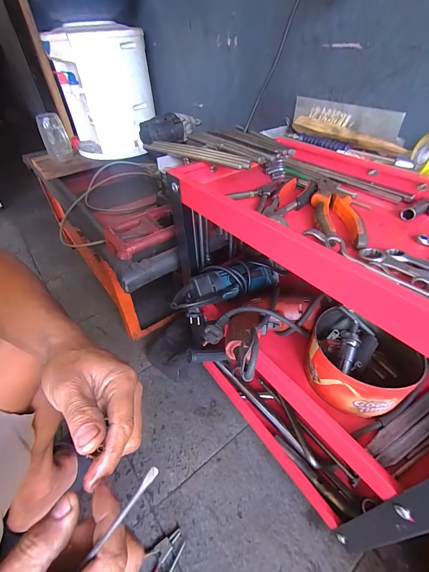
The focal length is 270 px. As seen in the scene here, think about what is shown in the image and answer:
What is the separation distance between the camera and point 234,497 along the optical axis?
568mm

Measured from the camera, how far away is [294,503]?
559mm

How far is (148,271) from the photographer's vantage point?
544mm

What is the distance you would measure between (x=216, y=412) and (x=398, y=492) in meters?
0.449

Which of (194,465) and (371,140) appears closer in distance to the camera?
(371,140)

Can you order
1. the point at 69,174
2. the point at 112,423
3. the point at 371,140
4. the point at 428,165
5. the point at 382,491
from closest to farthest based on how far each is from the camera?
the point at 112,423 < the point at 382,491 < the point at 428,165 < the point at 371,140 < the point at 69,174

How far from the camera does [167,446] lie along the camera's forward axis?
639 mm

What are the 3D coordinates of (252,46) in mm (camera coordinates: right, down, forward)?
(91, -575, 659)

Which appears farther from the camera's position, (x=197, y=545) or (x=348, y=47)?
(x=197, y=545)

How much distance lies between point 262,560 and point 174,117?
87.7 cm

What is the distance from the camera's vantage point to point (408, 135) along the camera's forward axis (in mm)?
444

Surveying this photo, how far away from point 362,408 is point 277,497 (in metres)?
0.328

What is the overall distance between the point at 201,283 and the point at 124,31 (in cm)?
73.9

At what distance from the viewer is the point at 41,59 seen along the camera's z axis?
1.245 metres

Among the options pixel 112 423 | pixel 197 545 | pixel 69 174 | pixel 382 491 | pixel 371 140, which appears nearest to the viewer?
pixel 112 423

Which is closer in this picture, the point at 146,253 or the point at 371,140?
the point at 371,140

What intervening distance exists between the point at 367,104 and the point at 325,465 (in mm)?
664

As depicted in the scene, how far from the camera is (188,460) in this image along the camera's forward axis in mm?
619

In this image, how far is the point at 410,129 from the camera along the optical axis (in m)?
0.439

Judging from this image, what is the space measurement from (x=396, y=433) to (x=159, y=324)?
658 mm

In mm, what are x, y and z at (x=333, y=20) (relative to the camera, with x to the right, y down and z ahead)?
(200, -446, 460)

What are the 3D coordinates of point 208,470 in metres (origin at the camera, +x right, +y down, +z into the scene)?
(-0.014, 0.408, 0.604)

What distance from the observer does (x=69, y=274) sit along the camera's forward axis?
1142 millimetres
